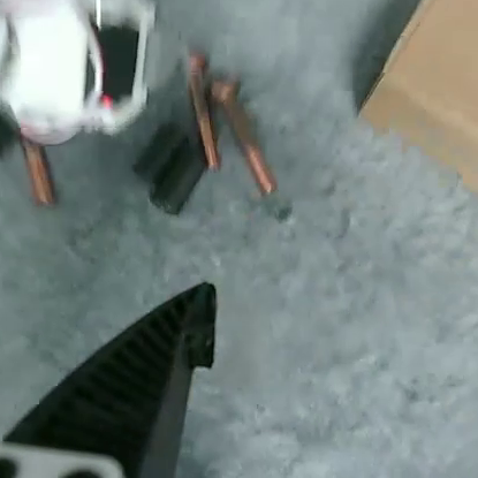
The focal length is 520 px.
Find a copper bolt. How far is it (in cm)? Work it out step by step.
Pixel: (222, 89)
Edge pixels: (221, 81), (266, 194)
Size in the image = √((266 − 221)² + (194 − 81)²) = 122 px
Actual size ≈ 7.3 cm
Distance = focal length × actual size / size in the image = 520 × 7.3 / 122 = 31.1 cm
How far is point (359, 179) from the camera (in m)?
0.309
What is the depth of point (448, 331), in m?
0.287
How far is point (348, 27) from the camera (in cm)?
34.2
